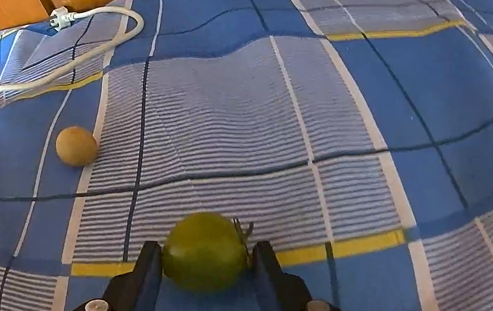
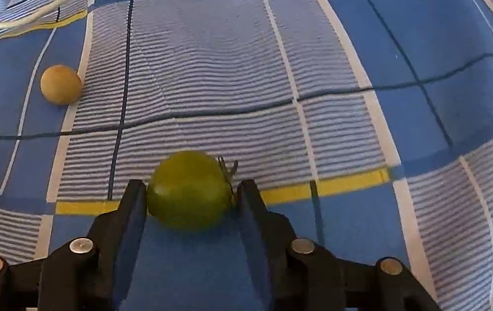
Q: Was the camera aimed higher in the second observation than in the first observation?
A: no
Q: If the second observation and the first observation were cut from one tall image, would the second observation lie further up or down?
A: down
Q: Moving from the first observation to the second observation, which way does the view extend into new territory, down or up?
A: down
